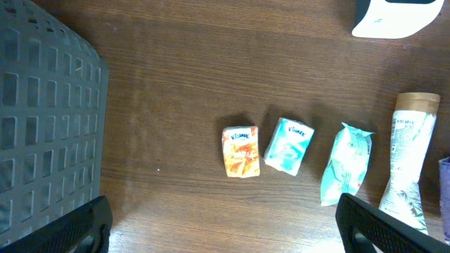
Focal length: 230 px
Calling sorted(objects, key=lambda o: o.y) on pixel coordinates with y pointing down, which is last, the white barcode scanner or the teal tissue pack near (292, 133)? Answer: the teal tissue pack
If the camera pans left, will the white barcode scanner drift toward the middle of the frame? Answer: no
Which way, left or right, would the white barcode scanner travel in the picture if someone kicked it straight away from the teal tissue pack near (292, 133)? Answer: right
